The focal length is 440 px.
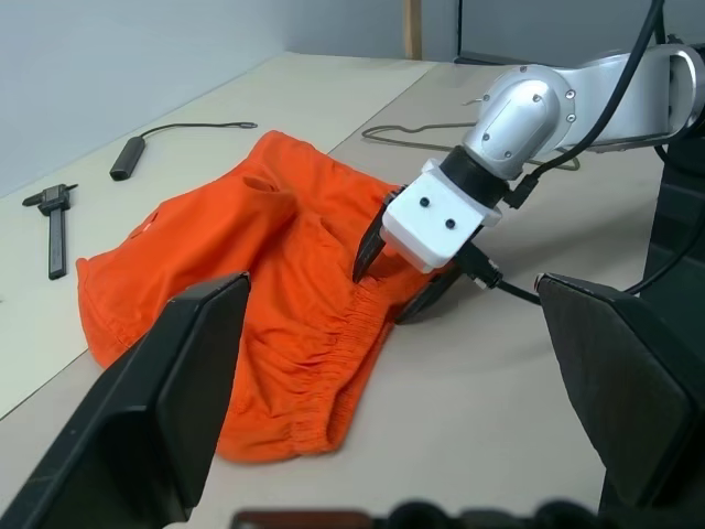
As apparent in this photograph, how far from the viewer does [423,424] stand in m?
0.265

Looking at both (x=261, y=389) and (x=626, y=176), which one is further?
(x=626, y=176)

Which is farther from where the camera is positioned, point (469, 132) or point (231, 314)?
point (469, 132)

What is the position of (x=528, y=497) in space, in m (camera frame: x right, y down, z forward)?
(0.096, 0.124, 0.227)

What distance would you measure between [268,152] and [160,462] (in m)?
0.499

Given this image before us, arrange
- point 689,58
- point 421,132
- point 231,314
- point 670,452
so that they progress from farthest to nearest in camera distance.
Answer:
point 421,132
point 689,58
point 231,314
point 670,452

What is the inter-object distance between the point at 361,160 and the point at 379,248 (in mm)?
256

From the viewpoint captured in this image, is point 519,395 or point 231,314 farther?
point 519,395

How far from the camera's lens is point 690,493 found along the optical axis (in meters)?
0.060

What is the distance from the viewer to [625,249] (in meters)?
0.359

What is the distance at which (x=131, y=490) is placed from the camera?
0.063m

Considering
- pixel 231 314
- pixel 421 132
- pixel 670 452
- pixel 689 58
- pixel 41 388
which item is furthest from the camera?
pixel 421 132

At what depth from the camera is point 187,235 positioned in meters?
0.362

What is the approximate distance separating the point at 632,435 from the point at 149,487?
3.03 inches

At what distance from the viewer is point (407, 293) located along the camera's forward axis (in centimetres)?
33.8

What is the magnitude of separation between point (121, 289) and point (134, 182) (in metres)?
0.293

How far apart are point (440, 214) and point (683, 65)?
169mm

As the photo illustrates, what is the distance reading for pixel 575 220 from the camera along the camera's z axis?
397 millimetres

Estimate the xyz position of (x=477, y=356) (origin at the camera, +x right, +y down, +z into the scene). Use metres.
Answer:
(0.089, 0.063, 0.298)

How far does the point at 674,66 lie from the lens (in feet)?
0.839

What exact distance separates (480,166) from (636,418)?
227 millimetres

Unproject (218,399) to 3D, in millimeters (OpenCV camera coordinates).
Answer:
(-24, 25, 81)

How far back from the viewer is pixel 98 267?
37.5 cm
